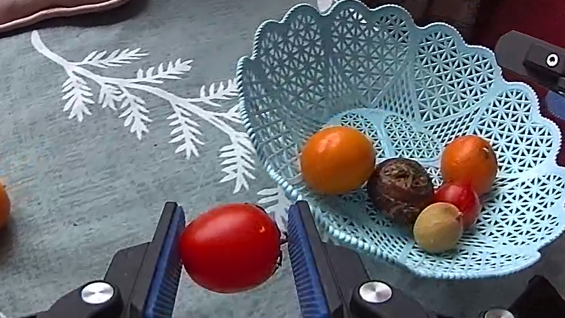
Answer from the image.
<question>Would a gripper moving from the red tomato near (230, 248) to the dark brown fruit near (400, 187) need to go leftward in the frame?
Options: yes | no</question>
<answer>no</answer>
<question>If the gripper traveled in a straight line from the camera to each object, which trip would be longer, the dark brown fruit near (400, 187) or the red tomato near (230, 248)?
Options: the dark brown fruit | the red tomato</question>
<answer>the dark brown fruit</answer>
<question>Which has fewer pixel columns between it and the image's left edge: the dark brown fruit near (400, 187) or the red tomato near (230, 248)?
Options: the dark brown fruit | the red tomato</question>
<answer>the red tomato</answer>
